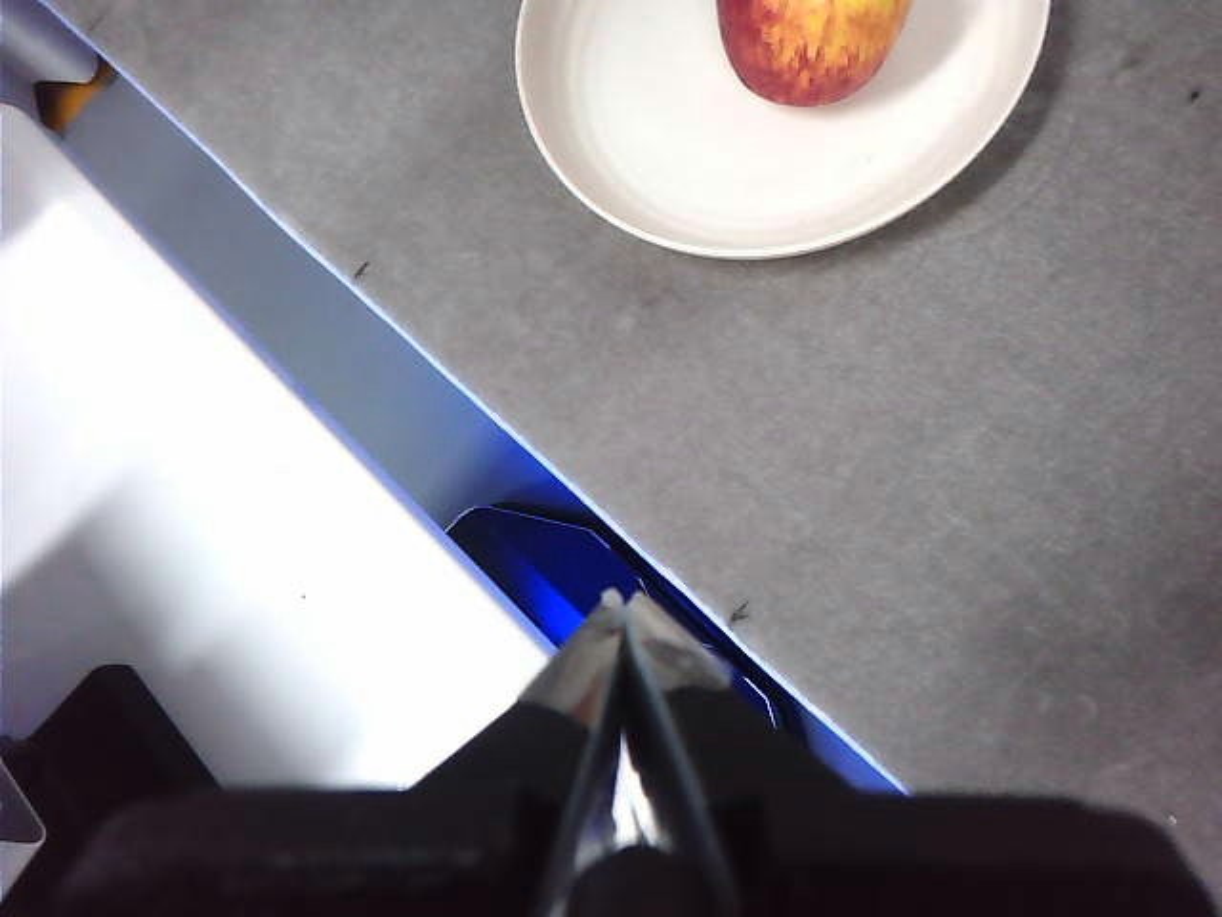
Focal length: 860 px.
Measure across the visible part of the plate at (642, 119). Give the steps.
Real size: about 17.4 cm
Edge pixels: (529, 128), (997, 128)
Size in the image = 997 - 529 = 468 px
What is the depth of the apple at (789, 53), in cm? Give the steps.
Real size: about 5.6 cm
Edge pixels: (728, 53), (886, 53)
Size in the image = 886 - 728 = 158 px
Depth = focal length * real size / size in the image = 860 * 5.6 / 158 = 30.5 cm
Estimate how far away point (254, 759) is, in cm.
34.8
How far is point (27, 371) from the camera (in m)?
0.410
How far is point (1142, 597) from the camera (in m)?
0.282
